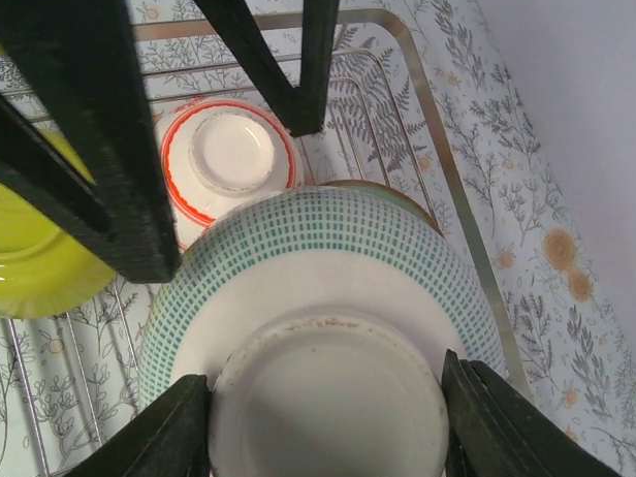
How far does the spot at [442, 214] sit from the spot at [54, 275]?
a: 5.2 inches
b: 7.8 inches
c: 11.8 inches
c: 11.8 inches

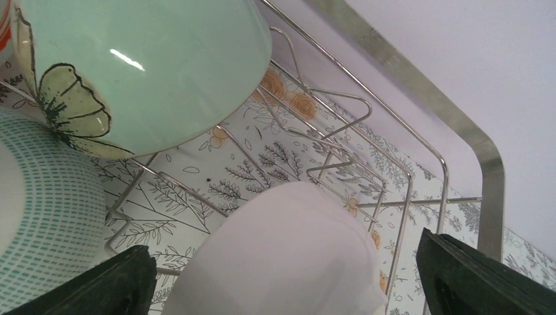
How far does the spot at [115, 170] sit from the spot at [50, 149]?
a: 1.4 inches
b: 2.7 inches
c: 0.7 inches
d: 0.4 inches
b: 2.7 inches

